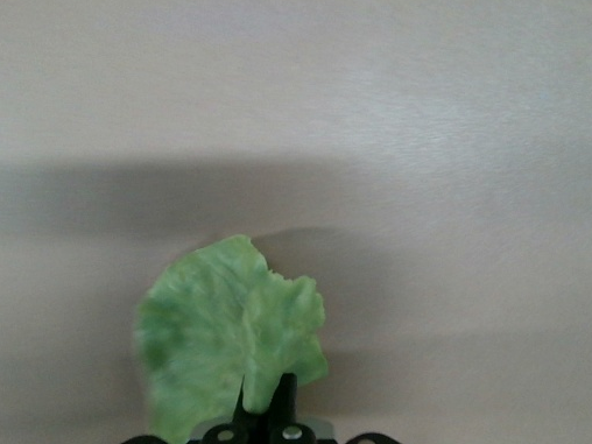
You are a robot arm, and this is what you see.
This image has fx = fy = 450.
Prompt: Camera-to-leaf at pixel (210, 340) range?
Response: 17.0 cm

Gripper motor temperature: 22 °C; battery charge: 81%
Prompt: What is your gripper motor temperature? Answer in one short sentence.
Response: My gripper motor temperature is 22 °C.

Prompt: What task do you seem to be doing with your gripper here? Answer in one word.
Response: Grasping

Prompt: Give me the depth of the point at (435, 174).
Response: 17.2 cm

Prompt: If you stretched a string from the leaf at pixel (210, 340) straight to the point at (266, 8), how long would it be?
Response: 12.5 cm

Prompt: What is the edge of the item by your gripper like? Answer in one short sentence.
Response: Its edge is ragged and wavy.

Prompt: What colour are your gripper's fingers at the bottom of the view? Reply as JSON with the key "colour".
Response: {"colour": "black"}

